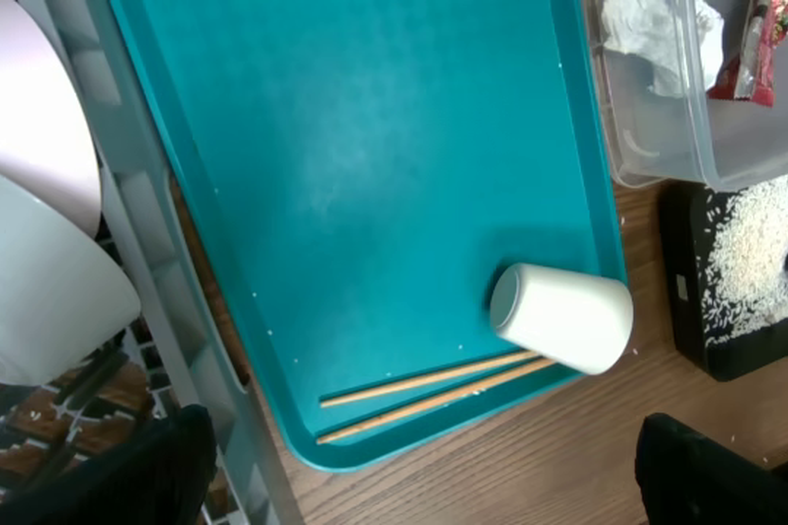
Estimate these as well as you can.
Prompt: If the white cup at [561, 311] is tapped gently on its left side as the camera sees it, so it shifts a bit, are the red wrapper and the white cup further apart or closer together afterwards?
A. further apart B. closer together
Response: B

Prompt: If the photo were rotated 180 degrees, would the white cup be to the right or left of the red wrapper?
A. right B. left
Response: A

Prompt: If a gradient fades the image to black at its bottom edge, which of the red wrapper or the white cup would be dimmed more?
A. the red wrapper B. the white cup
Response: B

